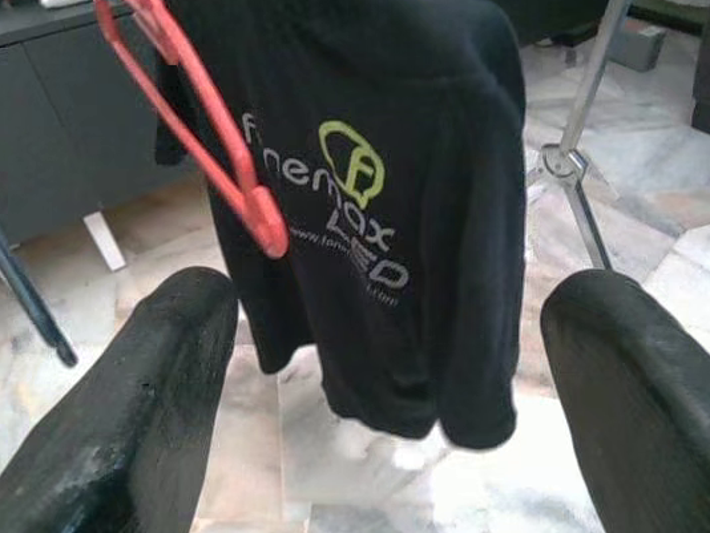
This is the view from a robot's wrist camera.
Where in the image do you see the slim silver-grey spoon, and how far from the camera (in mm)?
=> The camera can't see the slim silver-grey spoon from here.
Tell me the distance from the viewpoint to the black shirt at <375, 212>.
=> 377 mm or so.
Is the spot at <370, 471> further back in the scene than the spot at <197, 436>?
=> Yes
